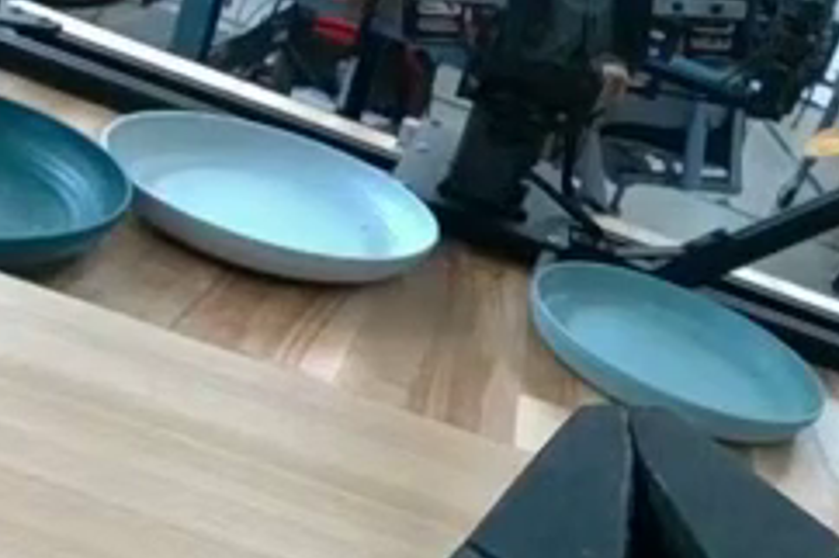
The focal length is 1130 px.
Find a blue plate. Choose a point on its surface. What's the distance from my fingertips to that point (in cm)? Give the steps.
Where the fingertips would meet: pixel (639, 458), depth ≈ 11.0 cm
Blue plate: pixel (660, 344), depth ≈ 70.4 cm
Forward = object depth − fingertip depth = 70.4 − 11.0 = 59.4 cm
Right of the fingertips ≈ 6.8 cm
Down from the fingertips ≈ 3.3 cm
Straight-line distance = √(forward² + right² + down²) = √(59.4² + 6.8² + 3.3²) = 59.9 cm
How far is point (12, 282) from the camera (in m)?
0.404
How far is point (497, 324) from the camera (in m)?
0.652
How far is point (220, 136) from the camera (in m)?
0.720
